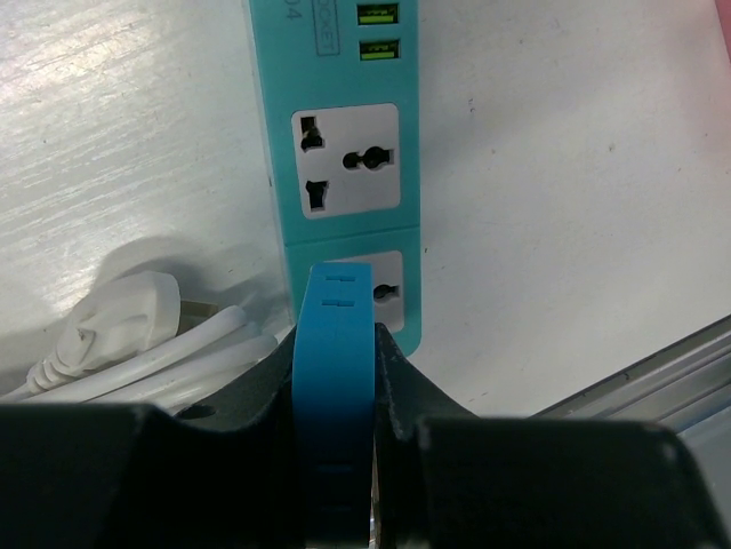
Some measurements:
Query: How much farther into the scene does the spot at (451, 344) lie than the spot at (205, 41)? Answer in a sentence.
Result: The depth of the spot at (451, 344) minus the depth of the spot at (205, 41) comes out to 7.8 cm.
Query: Could you estimate how far the spot at (634, 308) is from the camera? Answer in a sentence.
Result: The camera is separated from the spot at (634, 308) by 24.8 cm.
Query: If you measured straight from the spot at (634, 308) to the spot at (451, 344) with a ruler, what would you get? Answer in a sentence.
Result: The distance of the spot at (634, 308) from the spot at (451, 344) is about 11.1 cm.
Query: The spot at (436, 110) and the spot at (71, 395): which one is nearer to the camera? Answer in a sentence.
Result: Between the spot at (436, 110) and the spot at (71, 395), the lens is nearest to the spot at (71, 395).
